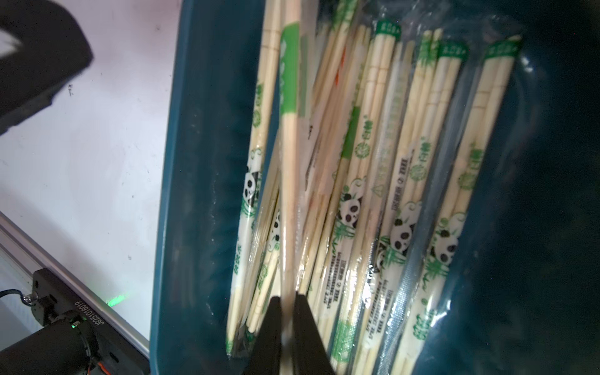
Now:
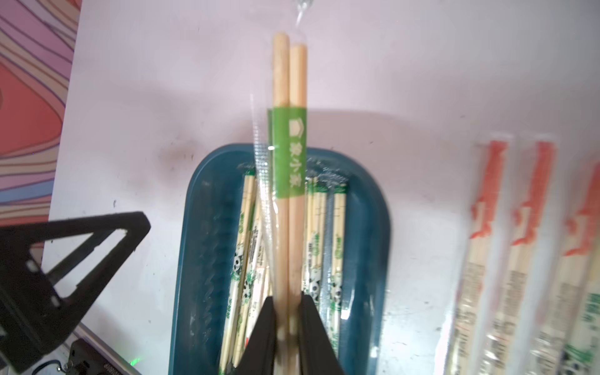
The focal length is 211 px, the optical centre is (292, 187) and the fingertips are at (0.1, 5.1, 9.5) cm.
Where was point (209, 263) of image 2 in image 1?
[209, 185]
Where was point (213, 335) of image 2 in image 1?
[219, 289]
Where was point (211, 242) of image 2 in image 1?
[209, 147]
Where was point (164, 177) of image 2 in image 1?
[144, 44]
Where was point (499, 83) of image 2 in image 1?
out of view
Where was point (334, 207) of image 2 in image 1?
[476, 90]
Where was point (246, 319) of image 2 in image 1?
[273, 272]
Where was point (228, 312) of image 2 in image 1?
[236, 265]
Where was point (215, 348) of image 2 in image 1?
[222, 304]
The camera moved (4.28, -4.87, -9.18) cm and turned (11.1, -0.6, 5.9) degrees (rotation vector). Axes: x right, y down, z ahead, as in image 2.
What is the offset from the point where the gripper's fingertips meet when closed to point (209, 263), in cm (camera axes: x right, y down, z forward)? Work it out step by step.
In image 1: (209, 185)
Lens distortion: small, but non-square pixels can throw off triangulation
Depth: about 21.6 cm
Right of the camera: about -8.5 cm
Down from the camera: about 7.3 cm
Offset = (right, down, depth) - fingertips = (-8.5, 7.3, 21.6) - (0.1, 5.1, 9.5) = (-8.6, 2.2, 12.1) cm
Would the fingertips close on that exact spot? no
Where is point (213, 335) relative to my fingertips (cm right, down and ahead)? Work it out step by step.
In image 1: (219, 289)
Lens distortion: small, but non-square pixels can throw off triangulation
Depth: about 22.6 cm
Right of the camera: about -8.4 cm
Down from the camera: about 14.9 cm
Offset = (right, down, depth) - fingertips = (-8.4, 14.9, 22.6) - (0.1, 5.1, 9.5) = (-8.5, 9.8, 13.1) cm
Would the fingertips close on that exact spot? no
